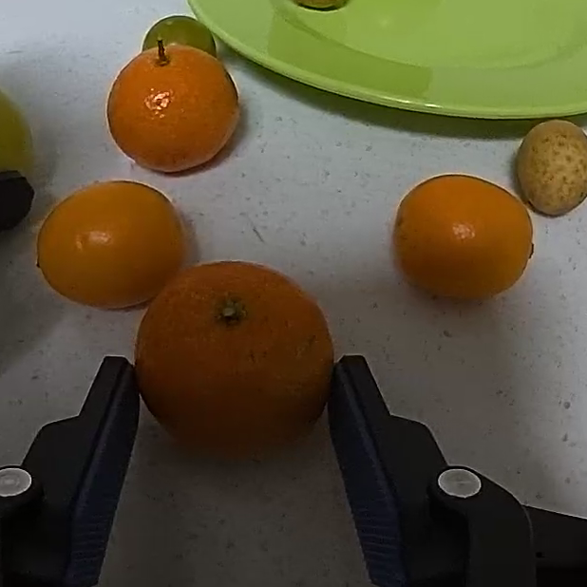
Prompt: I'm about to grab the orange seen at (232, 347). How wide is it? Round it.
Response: 0.04 meters

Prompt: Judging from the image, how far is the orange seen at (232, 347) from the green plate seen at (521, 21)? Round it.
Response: 0.20 meters

